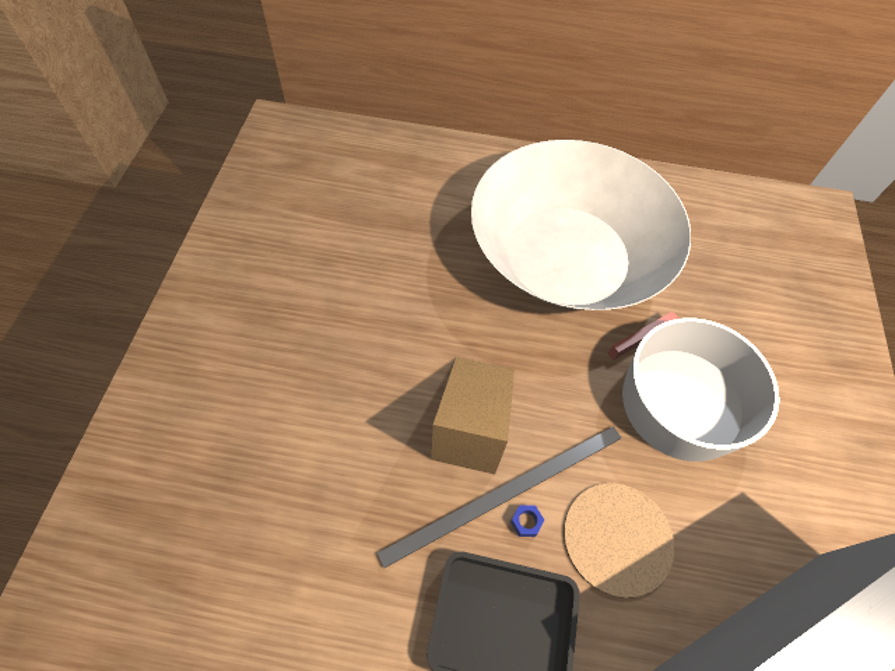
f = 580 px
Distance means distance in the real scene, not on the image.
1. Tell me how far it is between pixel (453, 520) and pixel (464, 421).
approx. 10 cm
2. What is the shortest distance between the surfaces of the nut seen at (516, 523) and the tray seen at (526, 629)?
approx. 3 cm
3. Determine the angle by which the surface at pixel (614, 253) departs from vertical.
approx. 90 degrees
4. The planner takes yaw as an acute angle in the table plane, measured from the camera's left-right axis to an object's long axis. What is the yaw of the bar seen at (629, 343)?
approx. 31 degrees
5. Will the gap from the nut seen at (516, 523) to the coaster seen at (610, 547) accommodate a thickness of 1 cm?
yes
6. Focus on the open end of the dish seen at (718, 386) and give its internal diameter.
approx. 13 cm
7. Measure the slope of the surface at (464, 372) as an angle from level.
approx. 39 degrees
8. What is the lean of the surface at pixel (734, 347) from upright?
approx. 6 degrees
